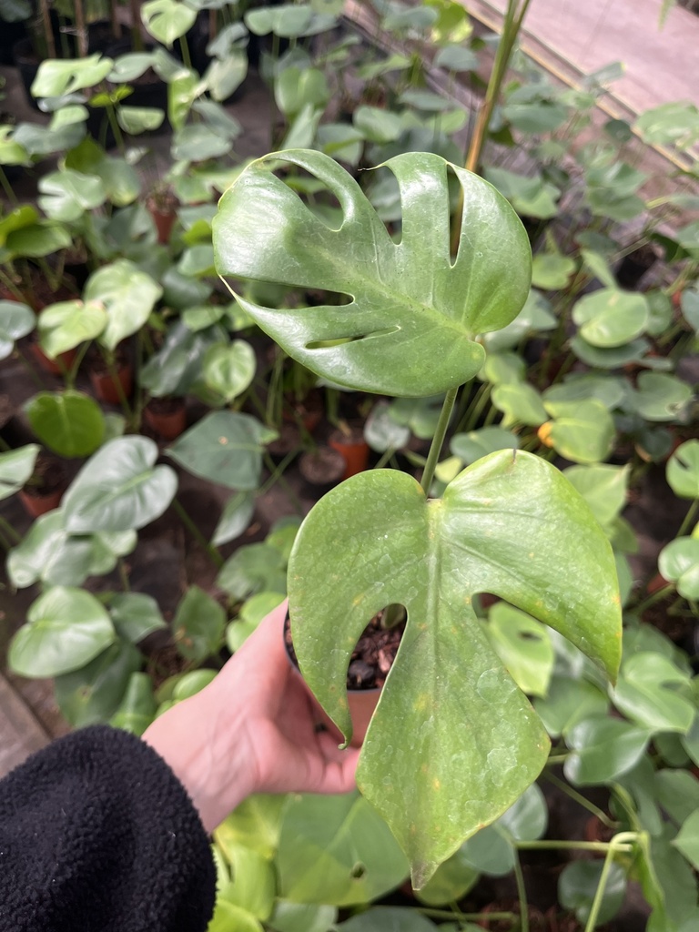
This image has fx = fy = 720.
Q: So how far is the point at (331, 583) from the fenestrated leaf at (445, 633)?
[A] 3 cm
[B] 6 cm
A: [B]
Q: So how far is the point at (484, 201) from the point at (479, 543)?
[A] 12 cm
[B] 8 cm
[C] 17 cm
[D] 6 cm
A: [C]
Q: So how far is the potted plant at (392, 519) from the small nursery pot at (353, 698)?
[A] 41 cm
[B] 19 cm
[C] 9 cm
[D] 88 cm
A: [B]
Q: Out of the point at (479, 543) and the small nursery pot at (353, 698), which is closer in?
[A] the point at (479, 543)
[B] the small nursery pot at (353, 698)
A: [A]
